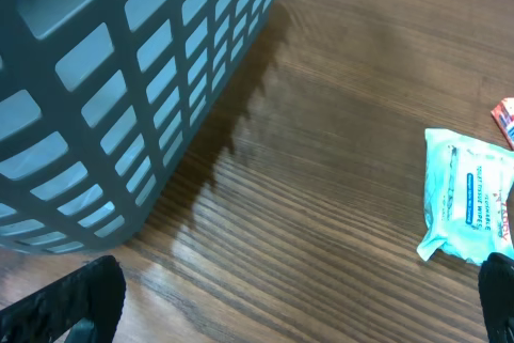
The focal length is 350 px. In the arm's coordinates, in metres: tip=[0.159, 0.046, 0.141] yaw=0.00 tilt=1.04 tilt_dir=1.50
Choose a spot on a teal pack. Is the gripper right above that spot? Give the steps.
Teal pack: pixel (471, 167)
Spot straight below the gripper: (271, 333)
Offset right in the image ≈ 0.152 m
Offset up in the image ≈ 0.119 m
Image right, in the arm's axes = (cos(yaw), sin(yaw)) = (cos(0.00), sin(0.00)) = (1.000, 0.000)
Image up, in the arm's axes = (-sin(yaw), cos(yaw)) = (0.000, 1.000)
Move = offset right × image right + offset up × image up = 0.152 × (1.000, 0.000) + 0.119 × (0.000, 1.000) = (0.152, 0.119) m
Goal = tip + move = (0.159, 0.046) + (0.152, 0.119) = (0.311, 0.165) m
Length of the move = √(0.152² + 0.119²) = 0.193 m
Lined up (within 0.02 m)? 0.193 ≥ 0.02, so no
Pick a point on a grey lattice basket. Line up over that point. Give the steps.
Grey lattice basket: pixel (107, 40)
Spot straight below the gripper: (271, 333)
Offset right in the image ≈ -0.073 m
Offset up in the image ≈ 0.079 m
Image right, in the arm's axes = (cos(yaw), sin(yaw)) = (cos(0.00), sin(0.00)) = (1.000, 0.000)
Image up, in the arm's axes = (-sin(yaw), cos(yaw)) = (0.000, 1.000)
Move = offset right × image right + offset up × image up = -0.073 × (1.000, 0.000) + 0.079 × (0.000, 1.000) = (-0.073, 0.079) m
Goal = tip + move = (0.159, 0.046) + (-0.073, 0.079) = (0.086, 0.125) m
Length of the move = √((-0.073)² + 0.079²) = 0.108 m
Already lined up (within 0.02 m)? 0.108 ≥ 0.02, so no
